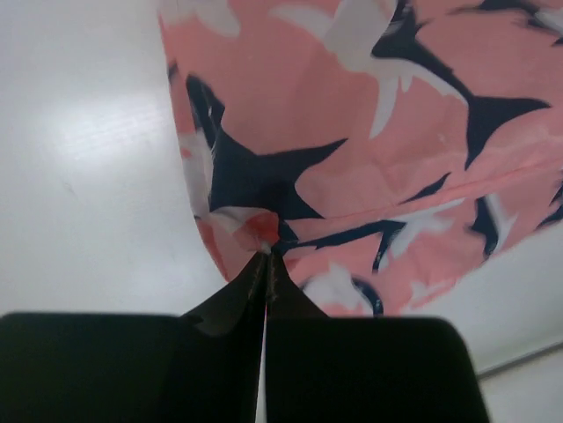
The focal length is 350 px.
From the viewpoint of this photo, the fabric at <369, 132> is 29.9cm away.
The distance of pixel <325, 23> from pixel <98, 310> is about 33.3cm.
Pixel <207, 101> has a depth from the camera of 26.9cm.
